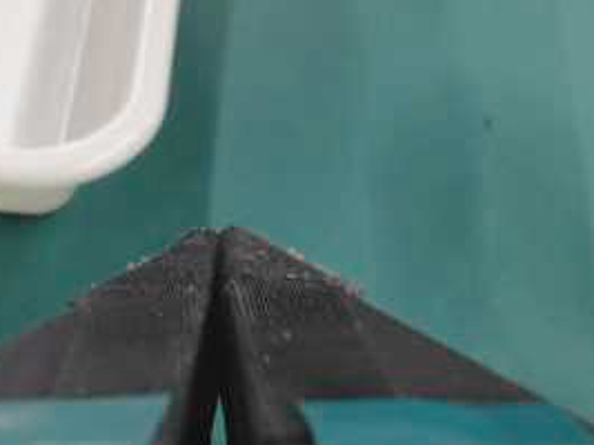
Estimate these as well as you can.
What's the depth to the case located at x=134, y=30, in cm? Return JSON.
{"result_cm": 35.9}
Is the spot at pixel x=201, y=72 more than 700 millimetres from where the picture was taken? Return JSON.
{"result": false}
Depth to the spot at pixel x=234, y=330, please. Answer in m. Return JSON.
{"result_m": 0.099}
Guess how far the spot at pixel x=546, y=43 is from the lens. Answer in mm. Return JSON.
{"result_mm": 431}
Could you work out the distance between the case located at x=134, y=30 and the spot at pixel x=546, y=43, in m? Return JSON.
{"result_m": 0.136}
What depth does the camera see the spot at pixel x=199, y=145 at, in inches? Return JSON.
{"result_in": 15.0}
